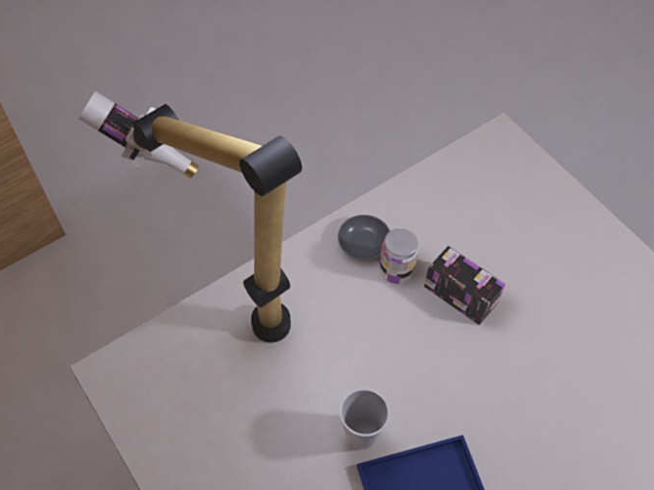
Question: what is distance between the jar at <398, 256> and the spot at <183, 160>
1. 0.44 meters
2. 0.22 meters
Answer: 1

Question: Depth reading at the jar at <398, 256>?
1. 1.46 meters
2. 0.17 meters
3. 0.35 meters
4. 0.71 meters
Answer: 1

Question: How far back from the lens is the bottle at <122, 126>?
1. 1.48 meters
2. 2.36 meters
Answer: 1

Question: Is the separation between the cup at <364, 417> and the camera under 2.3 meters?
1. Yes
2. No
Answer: 1

